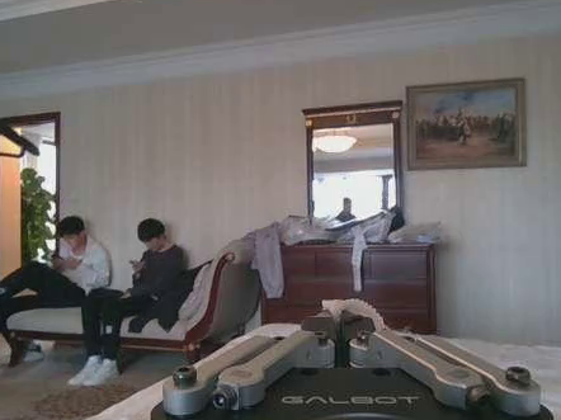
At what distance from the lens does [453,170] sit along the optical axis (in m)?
3.467

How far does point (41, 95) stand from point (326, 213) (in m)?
3.023

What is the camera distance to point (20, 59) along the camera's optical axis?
4442 mm

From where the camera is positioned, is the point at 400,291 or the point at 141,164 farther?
the point at 141,164

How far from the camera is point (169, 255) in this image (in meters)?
3.971

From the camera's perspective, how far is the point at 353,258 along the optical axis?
3139 mm

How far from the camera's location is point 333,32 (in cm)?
380.1

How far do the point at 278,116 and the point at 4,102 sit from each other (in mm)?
2876

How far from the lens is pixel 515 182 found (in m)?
3.322

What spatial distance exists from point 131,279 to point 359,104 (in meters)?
2.431

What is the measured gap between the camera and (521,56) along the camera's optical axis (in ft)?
10.943

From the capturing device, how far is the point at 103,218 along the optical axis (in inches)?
176.77

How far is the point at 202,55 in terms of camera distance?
419.6 centimetres

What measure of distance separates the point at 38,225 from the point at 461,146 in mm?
4840

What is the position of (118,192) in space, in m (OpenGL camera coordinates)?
(-1.414, 0.156, -4.444)

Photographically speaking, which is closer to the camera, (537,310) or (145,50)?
(537,310)

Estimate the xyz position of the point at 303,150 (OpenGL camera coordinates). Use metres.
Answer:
(0.186, 0.462, -3.856)

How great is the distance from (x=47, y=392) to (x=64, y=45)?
8.803 ft

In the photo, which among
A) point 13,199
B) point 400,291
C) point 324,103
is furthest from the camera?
point 13,199

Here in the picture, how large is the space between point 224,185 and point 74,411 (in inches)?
77.12

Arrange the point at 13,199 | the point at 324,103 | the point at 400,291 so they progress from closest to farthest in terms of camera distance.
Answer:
the point at 400,291
the point at 324,103
the point at 13,199

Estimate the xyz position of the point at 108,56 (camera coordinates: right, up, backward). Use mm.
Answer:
(-1486, 1334, -4384)

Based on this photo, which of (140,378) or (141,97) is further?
(141,97)
